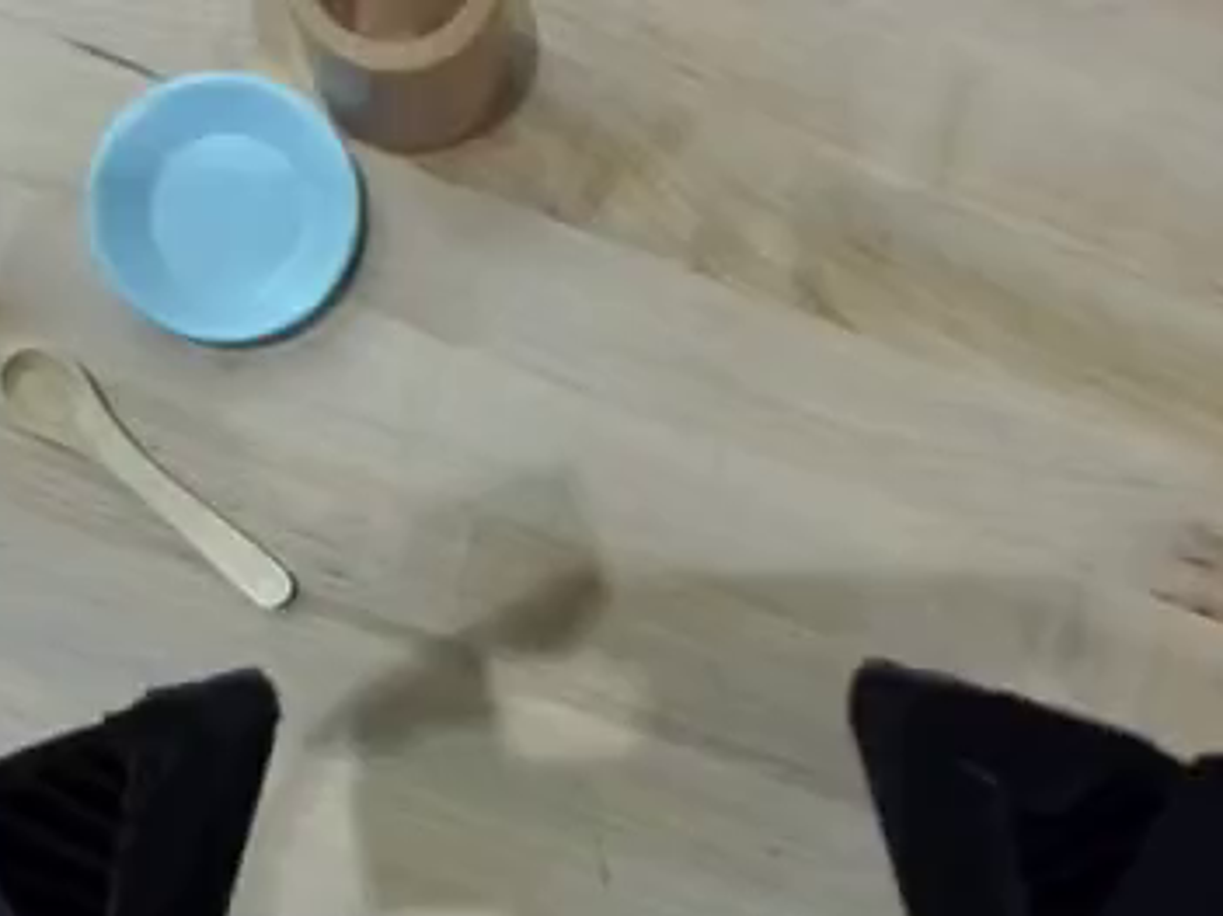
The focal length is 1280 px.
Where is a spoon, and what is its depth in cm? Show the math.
Position in the image: (54, 395)
Opposite edges: (7, 354), (261, 608)
Apparent size = √((261 − 7)² + (608 − 354)²) = 359 px
Real size ≈ 10.7 cm
Distance from the camera = focal length × real size / apparent size = 1280 × 10.7 / 359 = 38.2 cm
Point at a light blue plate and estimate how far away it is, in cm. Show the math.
Position in the image: (224, 179)
Opposite edges: (88, 208), (360, 208)
Apparent size = 360 − 88 = 272 px
Real size ≈ 7.9 cm
Distance from the camera = focal length × real size / apparent size = 1280 × 7.9 / 272 = 37.2 cm
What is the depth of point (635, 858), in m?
0.387
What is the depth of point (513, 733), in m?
0.386
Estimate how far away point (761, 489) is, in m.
0.390
